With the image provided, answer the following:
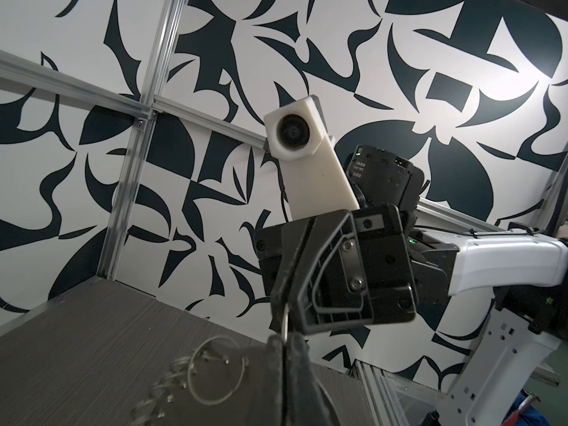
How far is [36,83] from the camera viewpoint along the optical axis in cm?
36.7

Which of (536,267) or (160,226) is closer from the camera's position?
(536,267)

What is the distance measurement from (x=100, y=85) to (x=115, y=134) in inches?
4.45

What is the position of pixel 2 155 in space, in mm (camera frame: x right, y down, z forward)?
(-429, -82, 390)

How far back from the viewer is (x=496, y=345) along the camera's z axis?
381mm

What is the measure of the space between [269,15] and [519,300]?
2.349ft

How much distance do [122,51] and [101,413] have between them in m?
0.611

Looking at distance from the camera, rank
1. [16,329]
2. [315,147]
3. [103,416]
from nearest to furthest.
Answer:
[315,147] → [103,416] → [16,329]

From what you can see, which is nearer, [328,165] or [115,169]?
[328,165]

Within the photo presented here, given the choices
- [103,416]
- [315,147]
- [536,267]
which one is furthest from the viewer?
[103,416]

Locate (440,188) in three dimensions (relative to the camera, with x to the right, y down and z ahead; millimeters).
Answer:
(397, -60, 658)

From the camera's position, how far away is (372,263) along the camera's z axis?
0.548 ft

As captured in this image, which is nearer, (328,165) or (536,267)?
(328,165)

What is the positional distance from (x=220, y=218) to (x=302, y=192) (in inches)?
21.51

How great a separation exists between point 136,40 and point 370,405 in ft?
3.035

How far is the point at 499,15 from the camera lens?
588 millimetres

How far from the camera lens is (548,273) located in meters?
0.319

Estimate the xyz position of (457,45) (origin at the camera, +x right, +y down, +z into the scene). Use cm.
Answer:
(41.1, -37.3, 60.3)

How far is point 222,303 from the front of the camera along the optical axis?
0.738 meters

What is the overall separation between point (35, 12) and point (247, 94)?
1.285ft

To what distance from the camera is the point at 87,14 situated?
43.0 centimetres

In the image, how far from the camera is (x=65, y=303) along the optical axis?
0.559m

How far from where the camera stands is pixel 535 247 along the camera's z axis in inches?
12.10
